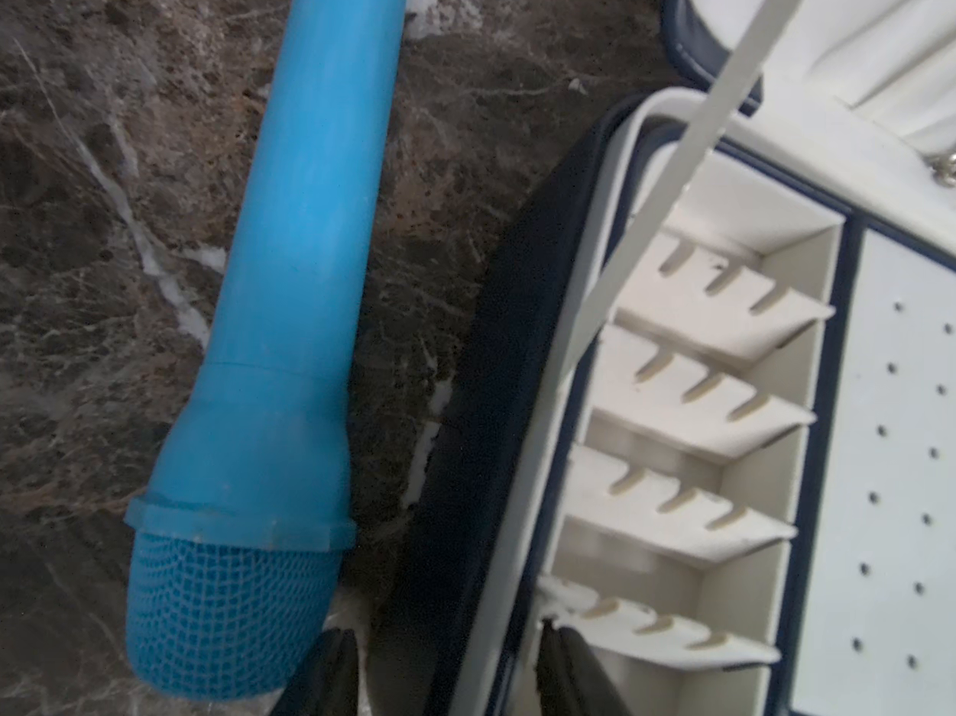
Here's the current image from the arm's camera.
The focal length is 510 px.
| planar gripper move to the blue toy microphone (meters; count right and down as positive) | -0.04, -0.02 |
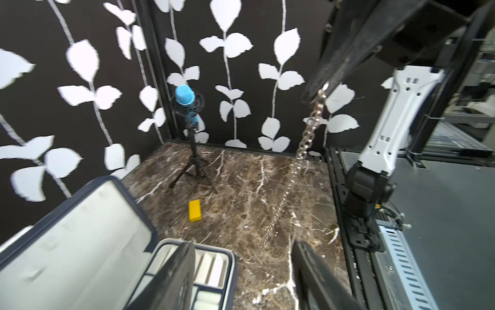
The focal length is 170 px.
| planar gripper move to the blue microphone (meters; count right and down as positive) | -0.16, 0.00 |
